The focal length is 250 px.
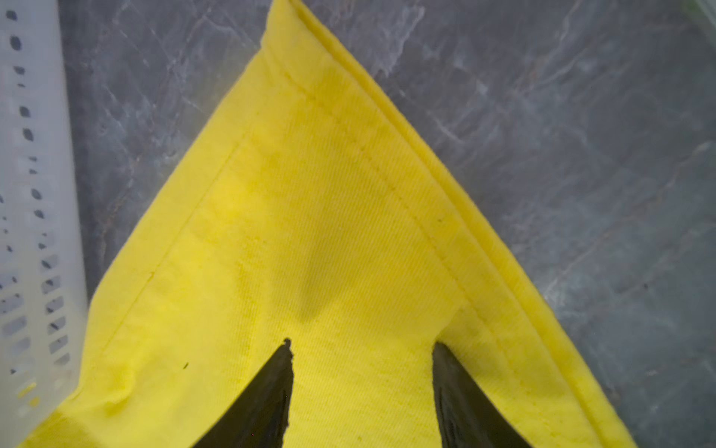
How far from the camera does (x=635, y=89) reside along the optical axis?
0.068 meters

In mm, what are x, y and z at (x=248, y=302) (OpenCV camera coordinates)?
(-47, 33, 107)

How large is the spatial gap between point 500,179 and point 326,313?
77 millimetres

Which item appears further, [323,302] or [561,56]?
[323,302]

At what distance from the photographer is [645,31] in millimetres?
65

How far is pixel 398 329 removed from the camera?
0.094m

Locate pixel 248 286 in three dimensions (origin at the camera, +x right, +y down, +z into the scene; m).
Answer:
(-0.046, 0.026, 0.106)

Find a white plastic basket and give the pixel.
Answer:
(31,194)

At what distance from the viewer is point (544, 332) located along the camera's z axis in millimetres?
85

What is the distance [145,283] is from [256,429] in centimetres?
9.3

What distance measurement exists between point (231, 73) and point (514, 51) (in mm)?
97

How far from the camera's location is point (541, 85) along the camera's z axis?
2.87 inches

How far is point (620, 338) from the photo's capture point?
8.0 centimetres

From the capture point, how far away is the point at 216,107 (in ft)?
0.329

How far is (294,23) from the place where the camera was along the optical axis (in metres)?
0.084

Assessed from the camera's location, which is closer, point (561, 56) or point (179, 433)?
point (561, 56)

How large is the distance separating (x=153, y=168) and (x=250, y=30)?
0.073 metres

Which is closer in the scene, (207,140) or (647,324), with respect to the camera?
(647,324)
